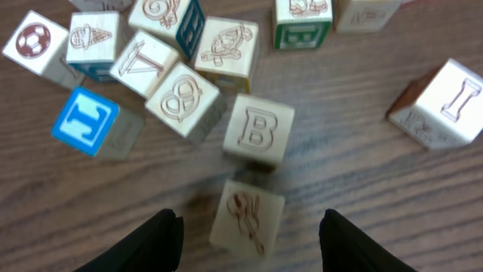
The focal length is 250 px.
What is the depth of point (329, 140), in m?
0.147
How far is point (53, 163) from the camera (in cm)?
16.0
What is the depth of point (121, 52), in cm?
14.2
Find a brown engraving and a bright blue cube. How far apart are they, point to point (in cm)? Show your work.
Brown engraving: at (247, 215), depth ≈ 11.7 cm
Bright blue cube: at (85, 120), depth ≈ 13.0 cm
Gap across the image ≈ 9.8 cm
Depth gap = 13.0 − 11.7 = 1.3 cm
Total distance = √(gap across the image² + depth gap²) = √(9.8² + 1.3²) = 9.9 cm
